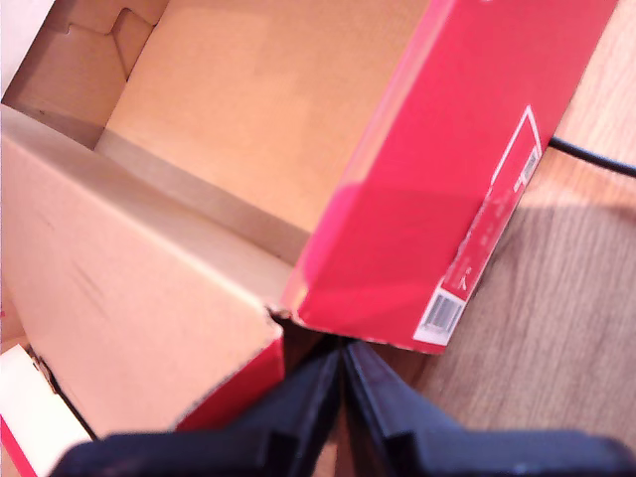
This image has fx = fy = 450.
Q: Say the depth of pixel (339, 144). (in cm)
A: 24.2 centimeters
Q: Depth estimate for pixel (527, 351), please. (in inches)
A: 7.0 inches
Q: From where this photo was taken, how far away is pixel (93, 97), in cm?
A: 36.0 centimeters
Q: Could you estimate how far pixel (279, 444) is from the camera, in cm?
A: 6.2 centimeters
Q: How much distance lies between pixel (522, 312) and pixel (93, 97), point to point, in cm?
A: 35.1 centimeters
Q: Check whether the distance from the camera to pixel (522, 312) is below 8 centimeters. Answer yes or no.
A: no
